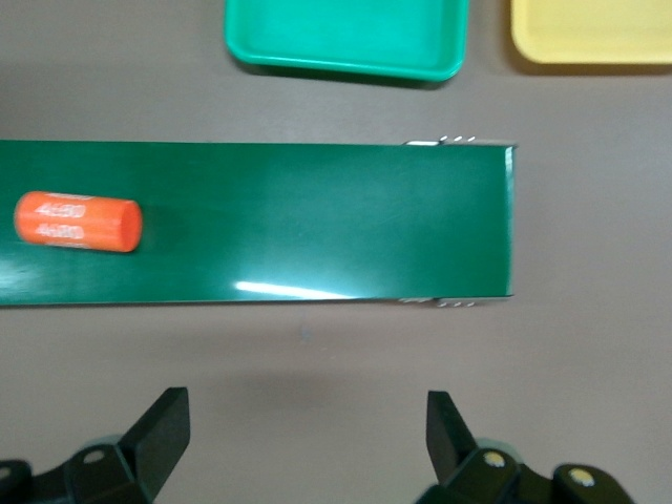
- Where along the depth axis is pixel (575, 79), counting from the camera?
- 46.5 cm
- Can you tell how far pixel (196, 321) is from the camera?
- 45.4 cm
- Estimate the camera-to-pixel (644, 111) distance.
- 47.3 cm
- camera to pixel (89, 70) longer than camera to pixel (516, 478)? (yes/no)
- yes
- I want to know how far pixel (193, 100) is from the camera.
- 43.7 cm
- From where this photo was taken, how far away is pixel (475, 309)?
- 47.6 cm
